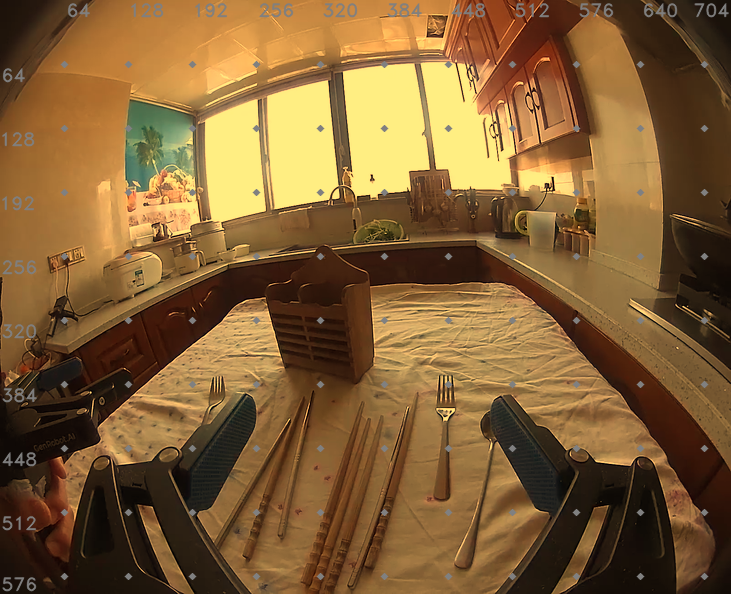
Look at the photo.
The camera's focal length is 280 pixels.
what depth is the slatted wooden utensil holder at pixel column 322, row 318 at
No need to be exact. 37cm.
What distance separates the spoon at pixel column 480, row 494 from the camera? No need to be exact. 20cm.
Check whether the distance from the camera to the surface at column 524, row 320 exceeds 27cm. Yes.
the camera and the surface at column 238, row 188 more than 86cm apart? Yes.
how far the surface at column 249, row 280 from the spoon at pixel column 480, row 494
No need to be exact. 161cm.
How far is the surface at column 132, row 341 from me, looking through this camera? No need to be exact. 83cm.
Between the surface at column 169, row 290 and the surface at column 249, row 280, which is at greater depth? The surface at column 249, row 280.
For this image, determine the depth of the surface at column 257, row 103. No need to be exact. 178cm.
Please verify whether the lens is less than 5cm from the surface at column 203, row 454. No.
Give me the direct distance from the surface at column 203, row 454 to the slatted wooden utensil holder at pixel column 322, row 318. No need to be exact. 31cm.
